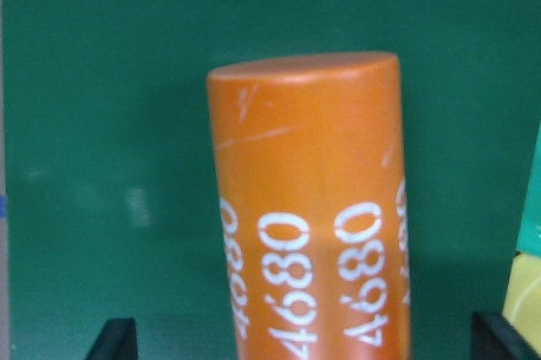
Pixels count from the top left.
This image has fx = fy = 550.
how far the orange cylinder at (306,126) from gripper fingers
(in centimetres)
7.3 centimetres

